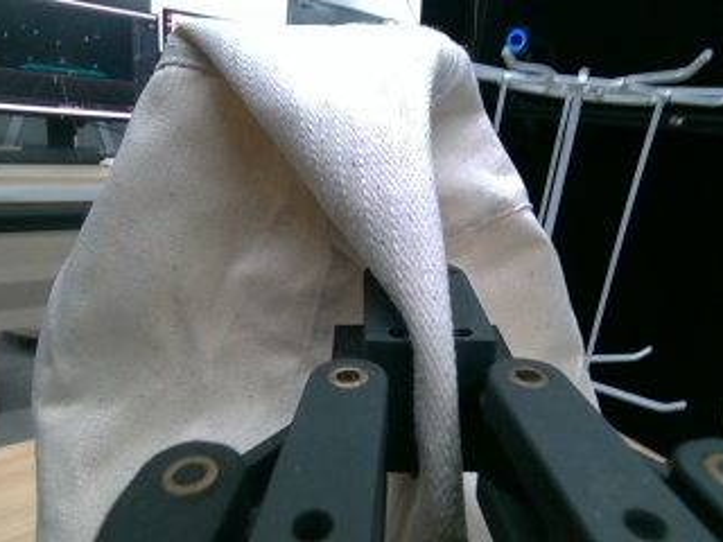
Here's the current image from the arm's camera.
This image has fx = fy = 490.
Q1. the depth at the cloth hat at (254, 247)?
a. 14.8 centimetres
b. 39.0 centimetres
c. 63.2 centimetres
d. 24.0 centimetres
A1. a.

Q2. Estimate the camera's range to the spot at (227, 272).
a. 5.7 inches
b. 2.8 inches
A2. a.

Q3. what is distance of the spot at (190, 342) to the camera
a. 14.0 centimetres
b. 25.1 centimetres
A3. a.

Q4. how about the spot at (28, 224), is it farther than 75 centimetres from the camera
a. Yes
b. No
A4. a.

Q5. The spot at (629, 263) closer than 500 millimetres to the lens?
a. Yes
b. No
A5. b.

